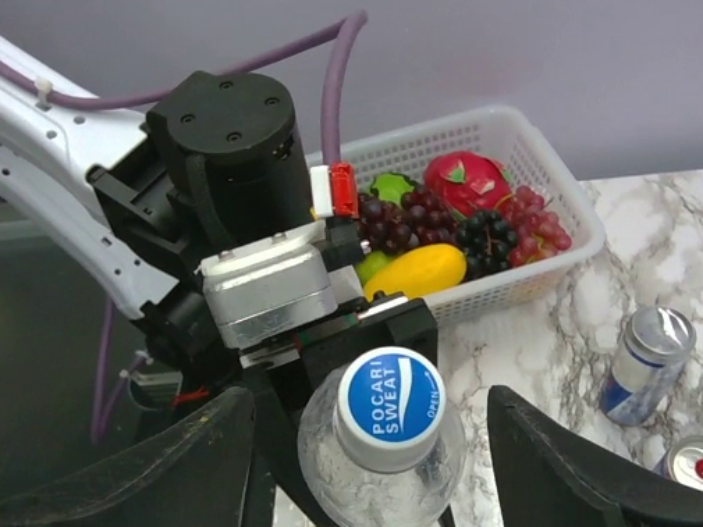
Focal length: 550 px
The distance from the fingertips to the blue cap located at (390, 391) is 1.1 centimeters.
